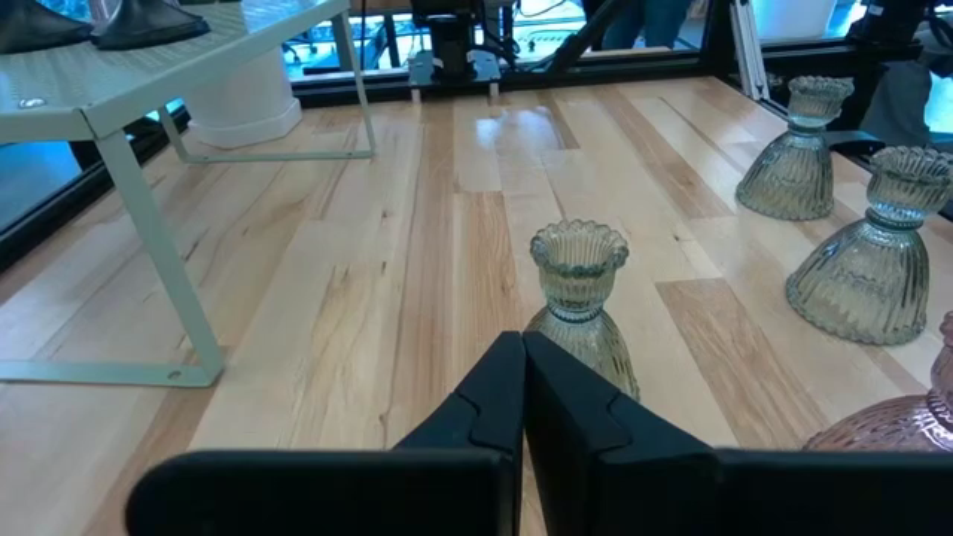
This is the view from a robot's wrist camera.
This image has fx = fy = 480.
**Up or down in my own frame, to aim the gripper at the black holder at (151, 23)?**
up

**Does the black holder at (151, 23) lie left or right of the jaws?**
left

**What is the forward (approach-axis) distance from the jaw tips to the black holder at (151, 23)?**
9.6in

